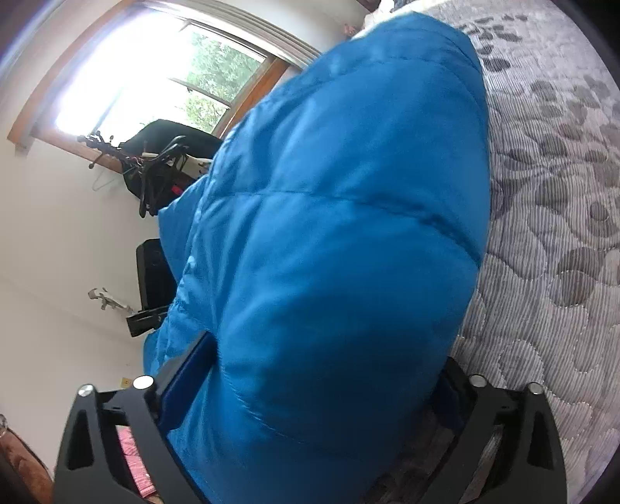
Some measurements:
| real distance point column 122, row 225 to point column 451, row 260 | 1521 mm. |
| nearer of point column 343, row 283 and point column 122, row 225 | Point column 343, row 283. |
| point column 379, row 147 distance from lens | 61 mm. |
| which farther point column 388, row 305 vs point column 140, row 237 | Point column 140, row 237. |
| dist point column 415, row 162 to point column 343, row 283 | 40 mm. |
| camera depth of point column 451, row 260 | 61 mm. |
| depth to point column 415, row 162 | 59 mm. |
